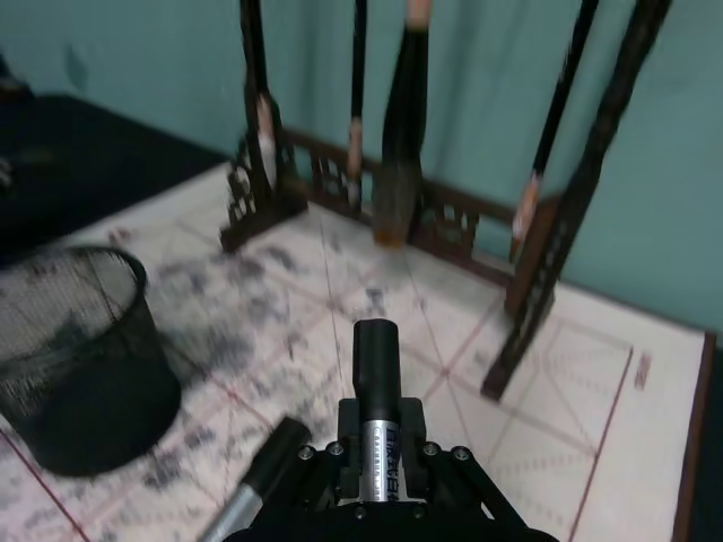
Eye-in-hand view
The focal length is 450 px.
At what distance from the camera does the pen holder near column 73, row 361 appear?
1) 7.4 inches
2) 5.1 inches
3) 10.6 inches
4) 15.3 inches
1
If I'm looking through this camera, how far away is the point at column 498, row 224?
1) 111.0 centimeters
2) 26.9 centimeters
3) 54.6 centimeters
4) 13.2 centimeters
2
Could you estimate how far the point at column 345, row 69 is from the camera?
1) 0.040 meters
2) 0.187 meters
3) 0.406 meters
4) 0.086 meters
3
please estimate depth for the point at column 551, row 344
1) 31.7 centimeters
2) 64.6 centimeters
1
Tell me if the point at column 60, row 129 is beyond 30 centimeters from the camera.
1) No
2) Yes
2
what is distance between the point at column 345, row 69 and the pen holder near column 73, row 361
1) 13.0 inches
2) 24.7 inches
1
